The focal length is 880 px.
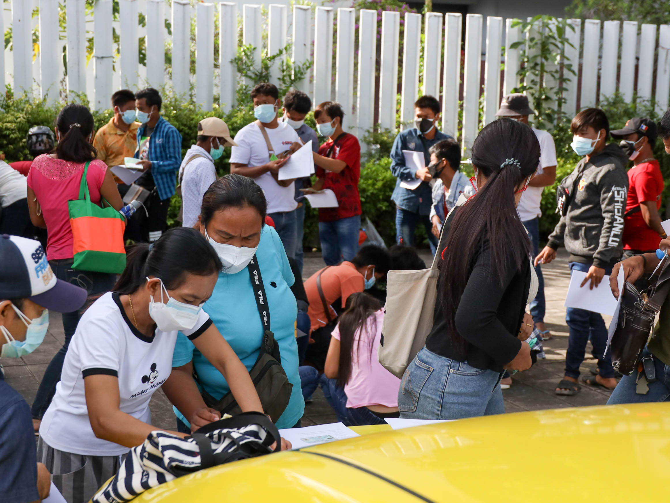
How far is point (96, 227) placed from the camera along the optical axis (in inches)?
196

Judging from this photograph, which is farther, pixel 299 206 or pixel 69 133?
pixel 299 206

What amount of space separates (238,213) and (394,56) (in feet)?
28.2

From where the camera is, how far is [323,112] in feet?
27.2

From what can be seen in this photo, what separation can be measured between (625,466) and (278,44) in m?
9.91

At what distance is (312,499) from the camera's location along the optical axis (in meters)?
1.56

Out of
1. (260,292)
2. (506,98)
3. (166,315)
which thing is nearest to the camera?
(166,315)

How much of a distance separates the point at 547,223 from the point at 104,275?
7493mm

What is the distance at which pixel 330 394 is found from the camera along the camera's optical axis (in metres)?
4.69

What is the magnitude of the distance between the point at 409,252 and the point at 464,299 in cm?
244

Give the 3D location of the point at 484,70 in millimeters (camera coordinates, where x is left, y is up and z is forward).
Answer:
(-2038, 2475, 12190)

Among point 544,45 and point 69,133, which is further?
point 544,45

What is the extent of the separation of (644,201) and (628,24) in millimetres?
7420

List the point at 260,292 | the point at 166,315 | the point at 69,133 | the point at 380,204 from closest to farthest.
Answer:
the point at 166,315 < the point at 260,292 < the point at 69,133 < the point at 380,204

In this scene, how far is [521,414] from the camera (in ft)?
6.82

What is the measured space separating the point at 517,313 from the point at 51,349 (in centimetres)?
464

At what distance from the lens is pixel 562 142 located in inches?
473

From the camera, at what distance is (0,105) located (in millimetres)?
9653

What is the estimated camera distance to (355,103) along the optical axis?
11.6 metres

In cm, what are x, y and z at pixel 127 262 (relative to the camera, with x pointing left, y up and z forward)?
(75, -4, 316)

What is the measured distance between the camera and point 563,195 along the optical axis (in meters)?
6.08

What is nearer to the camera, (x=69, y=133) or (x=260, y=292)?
(x=260, y=292)

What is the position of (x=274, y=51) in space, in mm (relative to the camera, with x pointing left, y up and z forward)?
(752, 2486, 10992)
